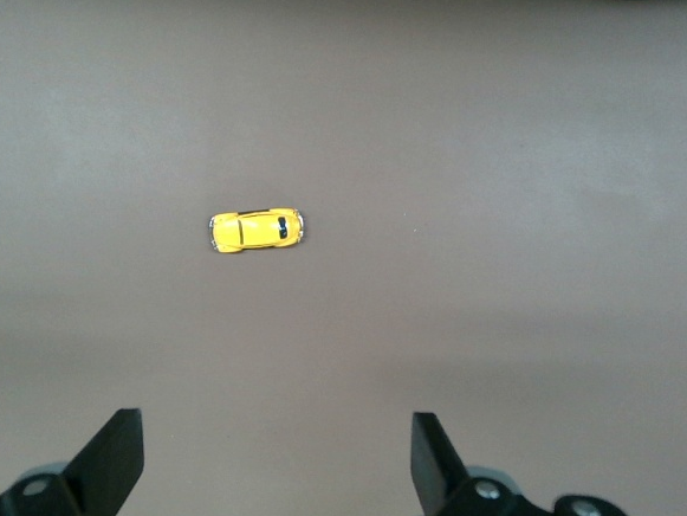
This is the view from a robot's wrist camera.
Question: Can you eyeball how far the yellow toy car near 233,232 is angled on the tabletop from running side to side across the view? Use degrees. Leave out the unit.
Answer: 4

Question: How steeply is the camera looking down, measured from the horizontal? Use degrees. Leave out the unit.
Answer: 83

